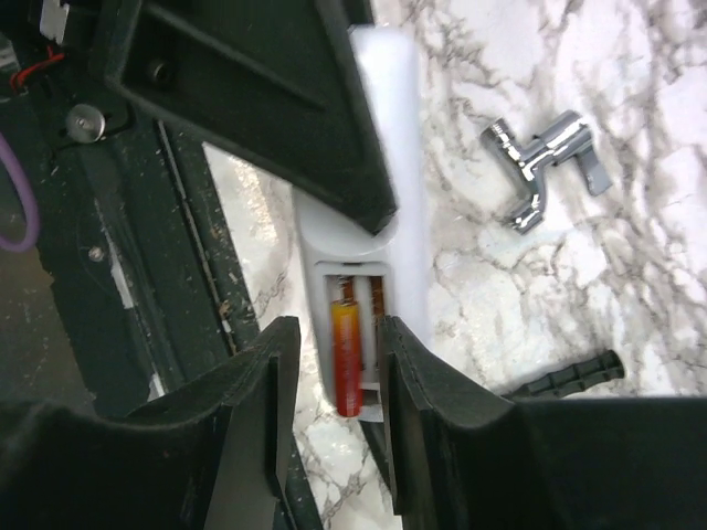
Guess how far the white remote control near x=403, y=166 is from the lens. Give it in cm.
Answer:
approximately 13.3 cm
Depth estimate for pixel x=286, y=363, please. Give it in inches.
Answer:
approximately 4.5 in
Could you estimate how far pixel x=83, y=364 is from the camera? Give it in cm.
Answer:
approximately 35.3 cm
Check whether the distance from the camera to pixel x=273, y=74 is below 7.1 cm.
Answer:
no
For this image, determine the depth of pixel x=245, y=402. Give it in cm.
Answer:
approximately 7.7 cm
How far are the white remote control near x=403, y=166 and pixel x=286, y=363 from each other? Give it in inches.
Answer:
approximately 2.7 in
